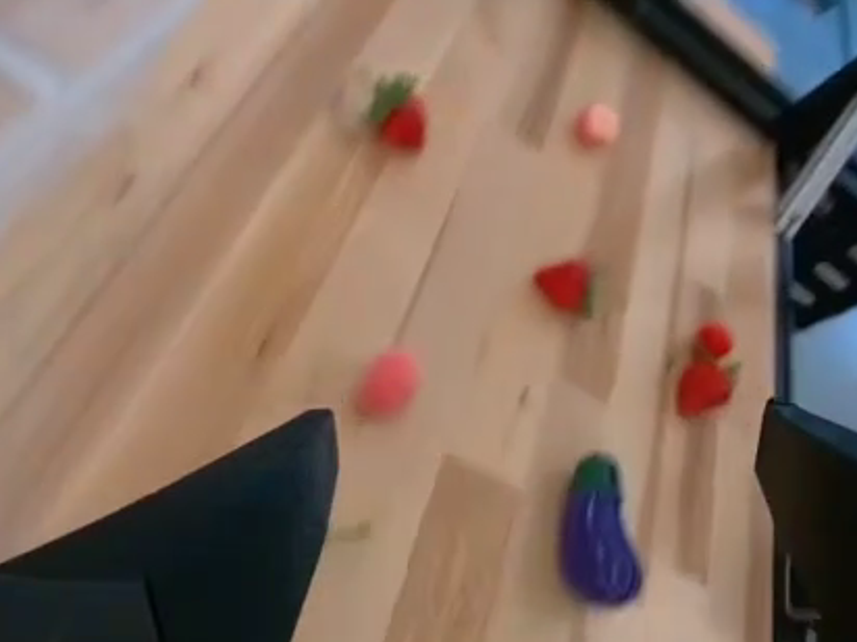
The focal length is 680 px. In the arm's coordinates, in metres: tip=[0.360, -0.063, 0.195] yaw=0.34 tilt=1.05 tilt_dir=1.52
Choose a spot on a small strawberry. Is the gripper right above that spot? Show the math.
Small strawberry: pixel (398, 117)
Spot straight below the gripper: (216, 611)
Offset right in the image ≈ 0.033 m
Offset up in the image ≈ 0.250 m
Image right, in the arm's axes = (cos(yaw), sin(yaw)) = (cos(0.34), sin(0.34)) = (0.943, 0.333)
Image up, in the arm's axes = (-sin(yaw), cos(yaw)) = (-0.333, 0.943)
Move = offset right × image right + offset up × image up = 0.033 × (0.943, 0.333) + 0.250 × (-0.333, 0.943) = (-0.052, 0.247) m
Target = tip + move = (0.360, -0.063) + (-0.052, 0.247) = (0.308, 0.184) m
Distance to move = √((-0.052)² + 0.247²) = 0.252 m
Lined up (within 0.02 m)? 0.252 ≥ 0.02, so no
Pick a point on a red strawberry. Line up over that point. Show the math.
Red strawberry: pixel (564, 281)
Spot straight below the gripper: (216, 611)
Offset right in the image ≈ 0.149 m
Offset up in the image ≈ 0.188 m
Image right, in the arm's axes = (cos(yaw), sin(yaw)) = (cos(0.34), sin(0.34)) = (0.943, 0.333)
Image up, in the arm's axes = (-sin(yaw), cos(yaw)) = (-0.333, 0.943)
Move = offset right × image right + offset up × image up = 0.149 × (0.943, 0.333) + 0.188 × (-0.333, 0.943) = (0.078, 0.227) m
Target = tip + move = (0.360, -0.063) + (0.078, 0.227) = (0.438, 0.164) m
Distance to move = √(0.078² + 0.227²) = 0.240 m
Lined up before the move (within 0.02 m)? 0.240 ≥ 0.02, so no
